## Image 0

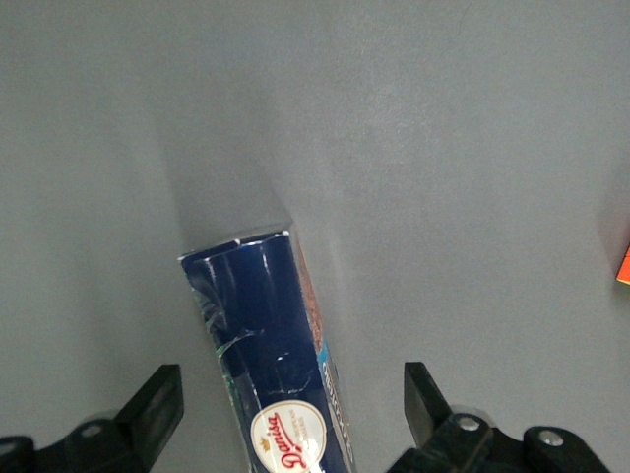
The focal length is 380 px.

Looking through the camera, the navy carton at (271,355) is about 16.2 cm away.
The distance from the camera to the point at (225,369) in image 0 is 16.7 cm.
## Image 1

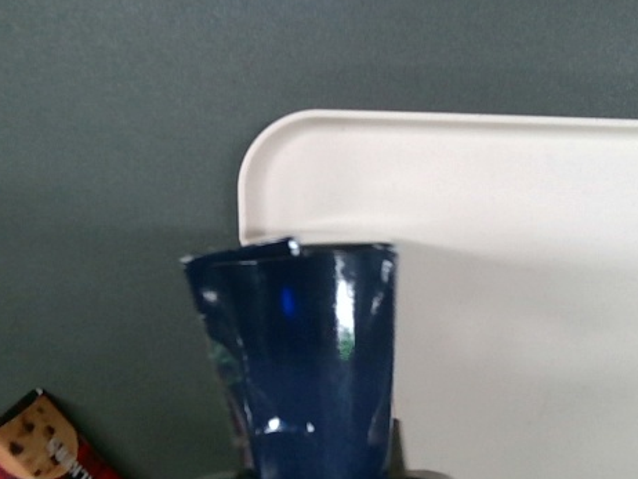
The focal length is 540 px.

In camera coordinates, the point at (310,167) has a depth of 22.8 cm.
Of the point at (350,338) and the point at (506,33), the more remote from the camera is the point at (506,33).
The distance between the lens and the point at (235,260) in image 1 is 12.4 cm.
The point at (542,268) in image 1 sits 23.1 cm from the camera.
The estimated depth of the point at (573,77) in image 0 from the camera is 24.0 cm.
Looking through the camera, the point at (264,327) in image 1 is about 11.8 cm away.
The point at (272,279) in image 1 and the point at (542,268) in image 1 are 15.6 cm apart.
